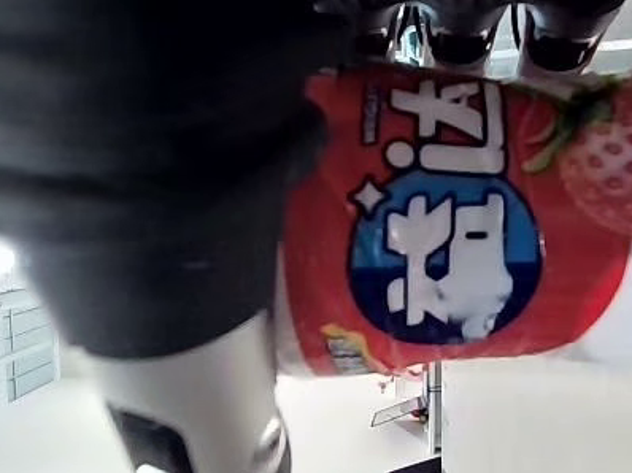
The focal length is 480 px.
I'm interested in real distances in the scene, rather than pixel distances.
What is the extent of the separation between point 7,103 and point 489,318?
7.4cm

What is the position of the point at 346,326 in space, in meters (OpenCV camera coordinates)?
(0.006, 0.016, 0.083)

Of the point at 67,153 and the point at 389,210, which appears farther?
the point at 389,210

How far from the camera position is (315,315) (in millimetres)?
83

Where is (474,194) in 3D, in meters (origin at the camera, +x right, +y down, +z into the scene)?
(0.027, -0.007, 0.080)

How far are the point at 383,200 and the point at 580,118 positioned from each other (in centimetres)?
4.1

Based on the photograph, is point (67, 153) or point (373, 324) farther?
point (373, 324)

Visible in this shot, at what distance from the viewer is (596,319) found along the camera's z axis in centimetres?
8.4

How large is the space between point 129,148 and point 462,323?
0.060 metres

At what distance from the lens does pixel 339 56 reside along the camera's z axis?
6.4cm

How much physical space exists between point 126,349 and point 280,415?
3.2 centimetres

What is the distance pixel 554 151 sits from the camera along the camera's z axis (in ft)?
0.271

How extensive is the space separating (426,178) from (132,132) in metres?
0.047

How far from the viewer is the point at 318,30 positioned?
56mm

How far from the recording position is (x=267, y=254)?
0.067 metres

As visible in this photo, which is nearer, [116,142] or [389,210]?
[116,142]

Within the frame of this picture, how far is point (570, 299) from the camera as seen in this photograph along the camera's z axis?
0.082m

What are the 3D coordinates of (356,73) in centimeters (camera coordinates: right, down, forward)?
(0.7, -3.0, 8.7)

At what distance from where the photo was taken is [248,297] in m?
0.068

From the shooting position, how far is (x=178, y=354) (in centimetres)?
6.7
